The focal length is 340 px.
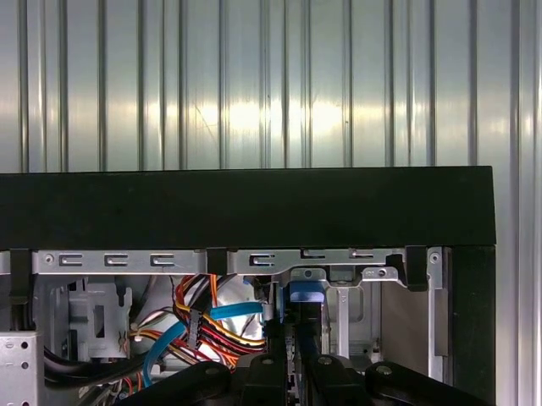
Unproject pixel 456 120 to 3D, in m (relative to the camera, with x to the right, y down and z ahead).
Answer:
(0.180, -0.084, 0.321)

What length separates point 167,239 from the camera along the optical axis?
0.154 metres

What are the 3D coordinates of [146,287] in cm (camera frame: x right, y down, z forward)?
(-11.9, 7.6, 31.8)

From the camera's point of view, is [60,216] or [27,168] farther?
[27,168]

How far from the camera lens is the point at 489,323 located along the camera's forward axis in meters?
0.148

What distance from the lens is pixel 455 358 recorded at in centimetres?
14.9

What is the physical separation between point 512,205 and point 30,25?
1.648 ft

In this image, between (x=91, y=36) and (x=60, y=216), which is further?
(x=91, y=36)

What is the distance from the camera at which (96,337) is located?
27.0cm

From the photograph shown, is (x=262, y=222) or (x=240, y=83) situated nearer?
(x=262, y=222)

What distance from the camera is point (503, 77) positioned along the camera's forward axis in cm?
31.9

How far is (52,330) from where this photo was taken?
22.5cm

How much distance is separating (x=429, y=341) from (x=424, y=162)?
0.211m

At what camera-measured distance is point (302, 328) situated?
14.7cm

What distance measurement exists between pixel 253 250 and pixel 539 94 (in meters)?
0.334

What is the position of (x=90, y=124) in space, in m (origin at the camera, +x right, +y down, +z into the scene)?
(-0.179, -0.082, 0.329)

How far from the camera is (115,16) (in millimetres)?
326

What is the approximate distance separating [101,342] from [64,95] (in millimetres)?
238

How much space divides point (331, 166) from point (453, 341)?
0.666 ft

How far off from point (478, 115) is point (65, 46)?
0.409 meters

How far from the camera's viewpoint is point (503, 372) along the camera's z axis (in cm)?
32.1
